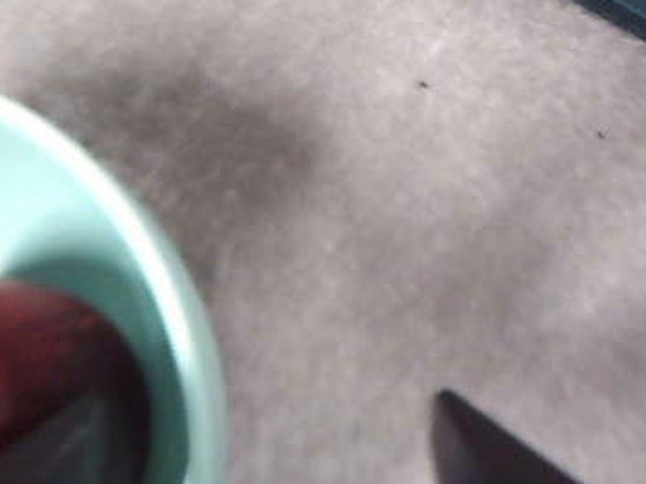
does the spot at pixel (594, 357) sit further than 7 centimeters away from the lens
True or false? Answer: true
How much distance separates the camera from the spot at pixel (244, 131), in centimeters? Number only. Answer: 17.0
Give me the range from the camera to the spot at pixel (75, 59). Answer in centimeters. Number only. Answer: 17.7
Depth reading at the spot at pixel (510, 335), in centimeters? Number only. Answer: 15.9
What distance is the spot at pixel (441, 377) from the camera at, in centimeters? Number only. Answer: 16.1
